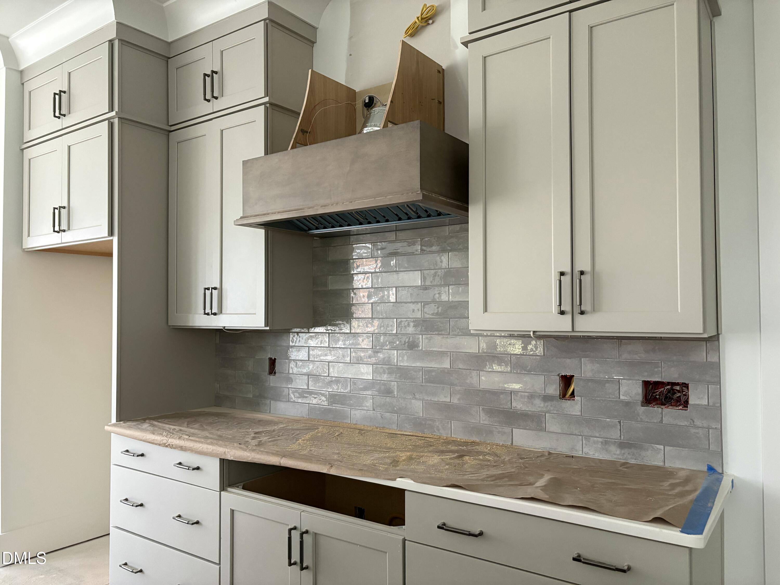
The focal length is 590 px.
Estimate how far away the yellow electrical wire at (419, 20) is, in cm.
256.9
